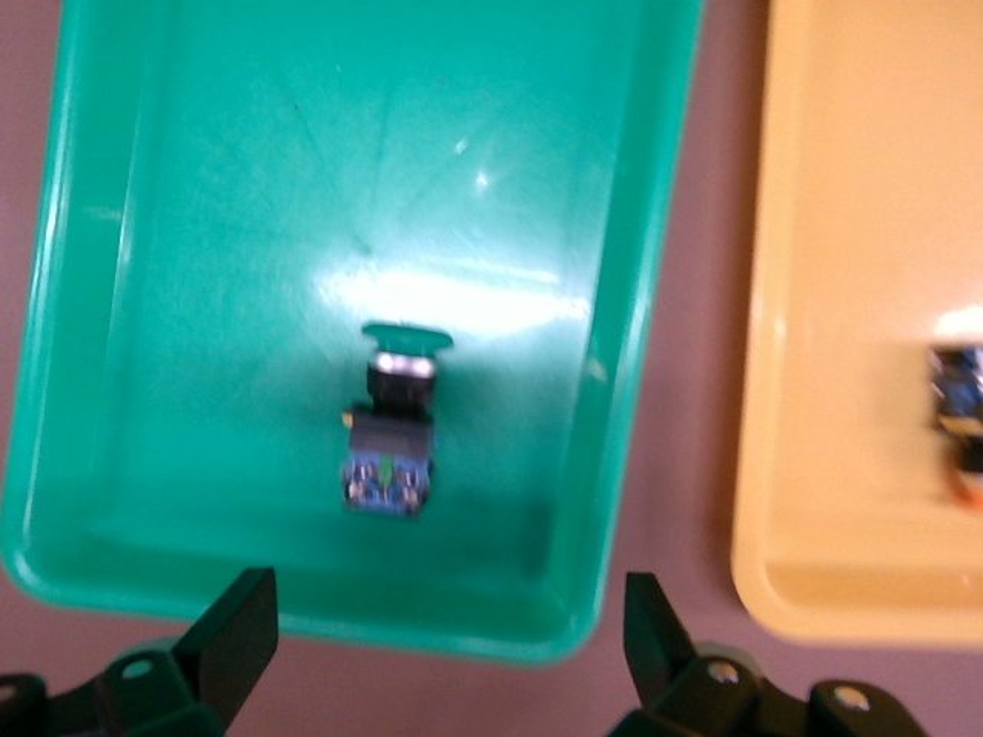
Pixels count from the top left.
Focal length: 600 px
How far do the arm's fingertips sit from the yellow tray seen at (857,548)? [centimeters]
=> 22.6 cm.
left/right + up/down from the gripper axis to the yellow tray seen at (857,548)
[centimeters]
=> 18.8 cm to the right and 4.1 cm down.
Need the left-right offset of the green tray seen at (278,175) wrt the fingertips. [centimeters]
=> 8.4 cm to the left.
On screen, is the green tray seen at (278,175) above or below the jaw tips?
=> Above.
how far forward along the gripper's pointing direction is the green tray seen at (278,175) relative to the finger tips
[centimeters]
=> 11.5 cm.
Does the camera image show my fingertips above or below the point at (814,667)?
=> Above.
